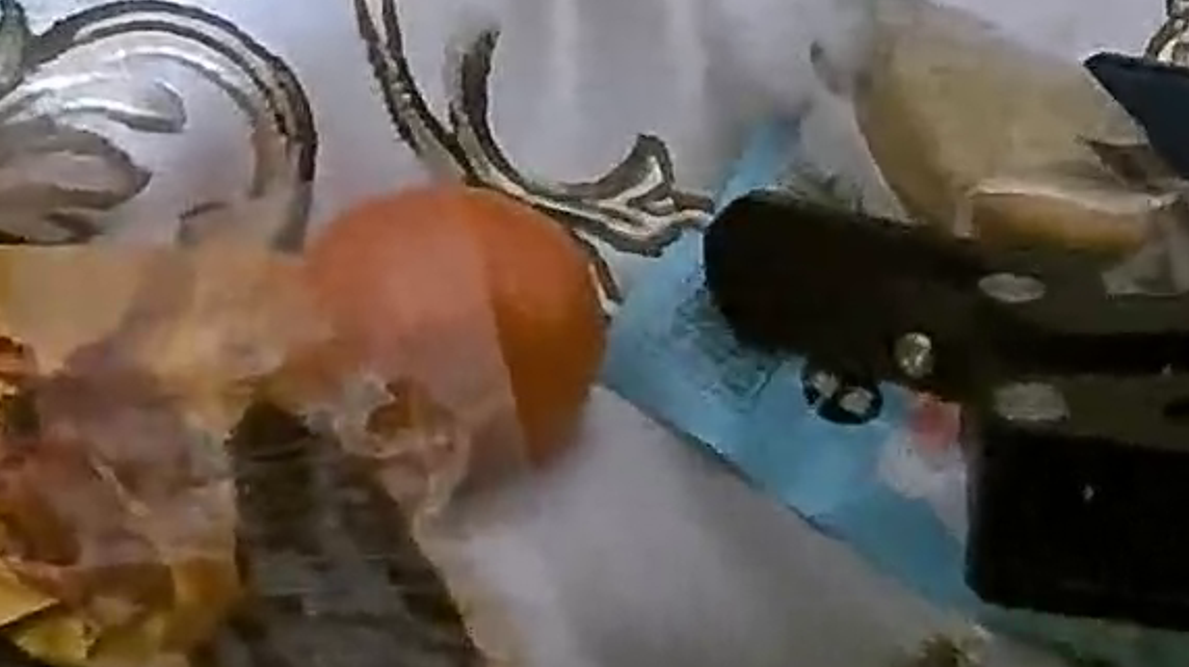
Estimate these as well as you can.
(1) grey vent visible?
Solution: no
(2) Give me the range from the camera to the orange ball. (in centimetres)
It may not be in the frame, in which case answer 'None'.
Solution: 17.0 centimetres
